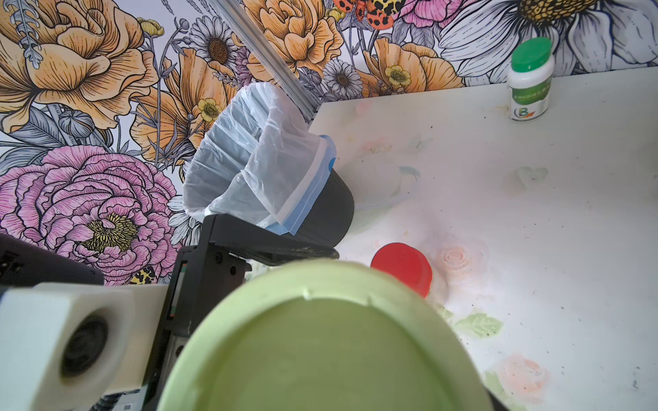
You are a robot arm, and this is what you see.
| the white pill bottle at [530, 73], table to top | 10.4 cm |
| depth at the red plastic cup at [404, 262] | 27.8 cm |
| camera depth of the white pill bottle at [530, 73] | 31.3 cm |
